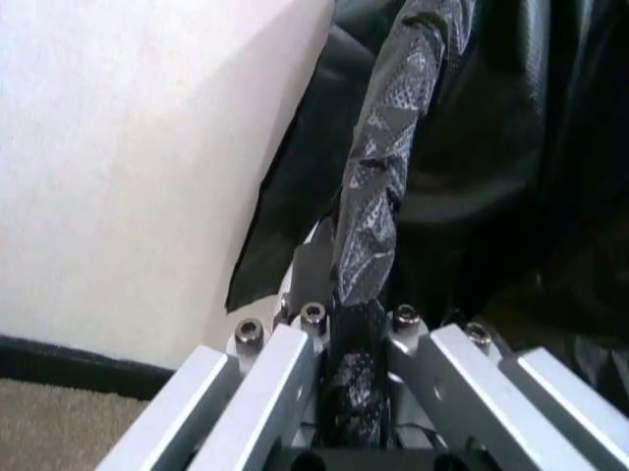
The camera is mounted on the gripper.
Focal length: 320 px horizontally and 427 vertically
[request] Guess how far the surface at (x=314, y=196) is from the lens. Measure in inches. Just the number.
[reply] 12
[request] Compared with the surface at (x=339, y=98), is the surface at (x=245, y=404) closer to the camera?
[reply] Yes.
[request] Estimate how far from the lens the surface at (x=257, y=276) is. Measure in inches. Just the number.
[reply] 13
